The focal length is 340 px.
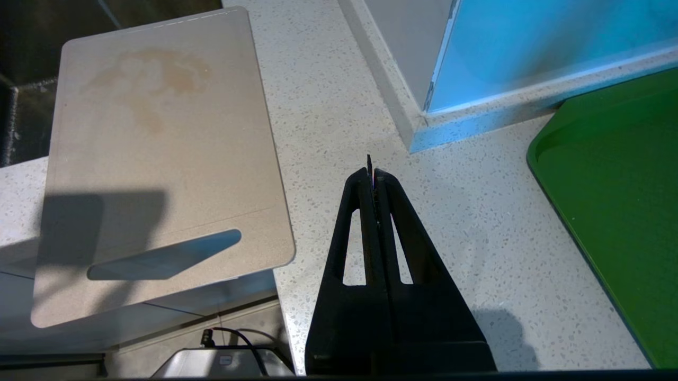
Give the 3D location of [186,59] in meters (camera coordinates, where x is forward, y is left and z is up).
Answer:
(0.444, 0.204, 0.177)

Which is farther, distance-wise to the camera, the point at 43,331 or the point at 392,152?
the point at 43,331

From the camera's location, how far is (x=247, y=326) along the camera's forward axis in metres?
1.087

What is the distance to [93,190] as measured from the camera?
37.1cm

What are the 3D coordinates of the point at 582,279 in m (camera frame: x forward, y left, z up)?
(0.317, -0.228, -0.081)

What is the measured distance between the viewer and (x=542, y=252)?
0.329 meters

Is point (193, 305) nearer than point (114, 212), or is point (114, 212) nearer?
point (114, 212)

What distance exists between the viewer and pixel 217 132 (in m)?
0.397

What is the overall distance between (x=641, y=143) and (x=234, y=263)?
1.493ft

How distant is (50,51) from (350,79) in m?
0.670

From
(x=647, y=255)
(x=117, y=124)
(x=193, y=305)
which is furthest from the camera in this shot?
(x=193, y=305)

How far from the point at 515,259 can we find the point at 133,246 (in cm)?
38.2

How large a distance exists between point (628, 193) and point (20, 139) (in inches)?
39.16

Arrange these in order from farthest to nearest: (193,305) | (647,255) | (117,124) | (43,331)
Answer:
(193,305) → (43,331) → (117,124) → (647,255)

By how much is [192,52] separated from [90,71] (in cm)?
13.4

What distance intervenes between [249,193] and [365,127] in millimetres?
151

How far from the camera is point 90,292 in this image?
12.84 inches

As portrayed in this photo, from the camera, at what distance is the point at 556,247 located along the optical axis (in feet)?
1.083

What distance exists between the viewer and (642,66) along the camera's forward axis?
36.1cm

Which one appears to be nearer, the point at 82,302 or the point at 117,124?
the point at 82,302

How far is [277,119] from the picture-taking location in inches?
15.89

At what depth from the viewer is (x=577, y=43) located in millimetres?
308

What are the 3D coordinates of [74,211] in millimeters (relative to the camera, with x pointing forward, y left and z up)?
(362, 287, -19)
